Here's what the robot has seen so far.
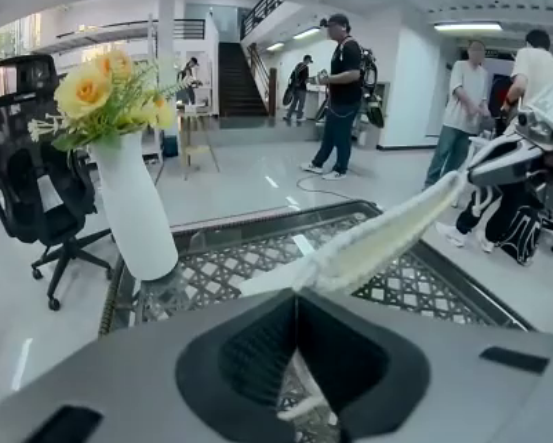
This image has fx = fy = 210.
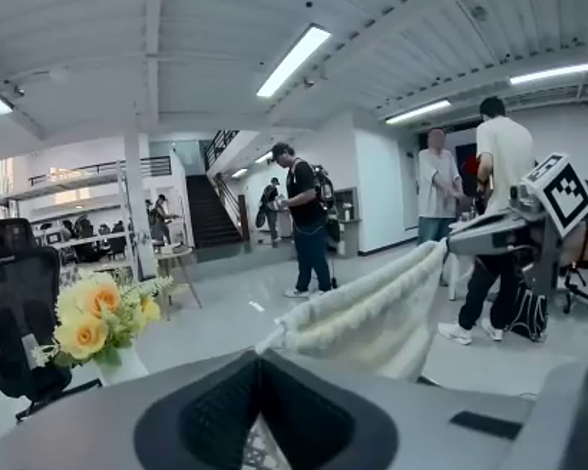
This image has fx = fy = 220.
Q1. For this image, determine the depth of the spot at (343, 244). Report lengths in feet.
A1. 13.5 ft

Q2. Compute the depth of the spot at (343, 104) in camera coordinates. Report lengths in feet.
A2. 12.2 ft

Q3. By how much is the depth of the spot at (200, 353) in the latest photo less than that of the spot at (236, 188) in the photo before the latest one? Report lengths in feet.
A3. 2.2 ft

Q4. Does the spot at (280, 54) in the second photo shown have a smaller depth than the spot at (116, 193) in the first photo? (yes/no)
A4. no

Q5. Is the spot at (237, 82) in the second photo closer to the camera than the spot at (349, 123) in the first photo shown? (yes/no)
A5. no

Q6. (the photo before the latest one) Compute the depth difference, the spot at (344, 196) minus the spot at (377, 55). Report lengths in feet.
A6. -2.8 ft

